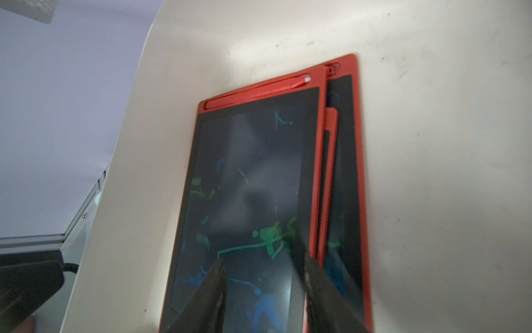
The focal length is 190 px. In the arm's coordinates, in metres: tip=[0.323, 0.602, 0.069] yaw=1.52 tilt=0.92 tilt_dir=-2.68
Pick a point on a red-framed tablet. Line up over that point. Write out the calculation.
Red-framed tablet: pixel (346, 258)
Spot straight below the gripper: (287, 261)
Gap right in the image ≈ 0.034 m
Gap up in the image ≈ 0.004 m
Image right, in the arm's axes = (cos(yaw), sin(yaw)) = (cos(1.52), sin(1.52)) = (0.051, 0.999)
Image up, in the arm's axes = (-sin(yaw), cos(yaw)) = (-0.999, 0.051)
Move = gap right · image right + gap up · image up = 0.034 · (0.051, 0.999) + 0.004 · (-0.999, 0.051) = (-0.002, 0.034) m
New position = tip + move = (0.323, 0.602) + (-0.002, 0.034) = (0.321, 0.636) m
Distance to move = √((-0.002)² + 0.034²) = 0.034 m
Lined up before the move (within 0.02 m)? 0.034 ≥ 0.02, so no
